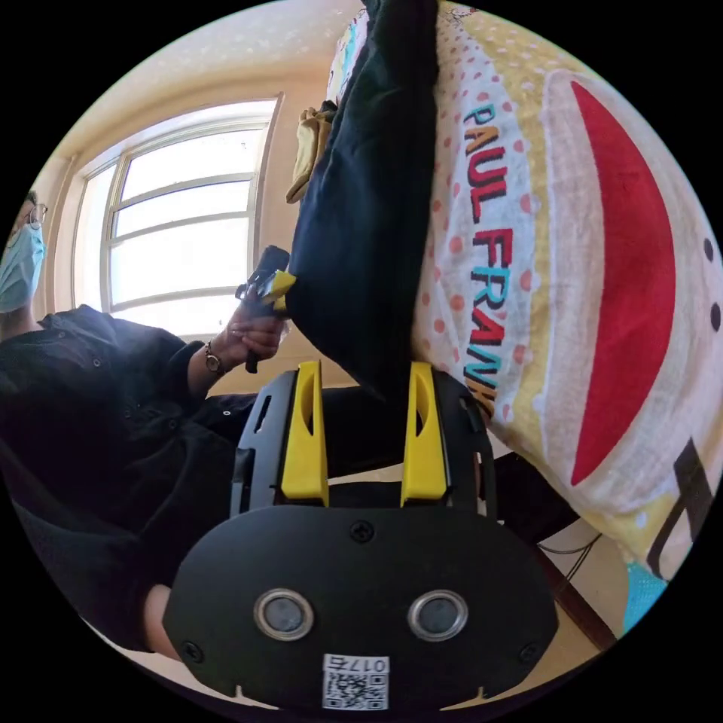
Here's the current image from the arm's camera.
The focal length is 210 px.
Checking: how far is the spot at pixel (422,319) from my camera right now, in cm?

It's roughly 17.1 centimeters from the lens.

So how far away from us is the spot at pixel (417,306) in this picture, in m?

It's 0.174 meters away.

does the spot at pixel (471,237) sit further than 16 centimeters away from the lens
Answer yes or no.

No

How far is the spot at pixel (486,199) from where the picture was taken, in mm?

85 millimeters from the camera.

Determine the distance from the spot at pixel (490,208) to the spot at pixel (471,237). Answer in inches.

roughly 0.9 inches

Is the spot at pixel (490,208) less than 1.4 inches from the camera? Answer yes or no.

No

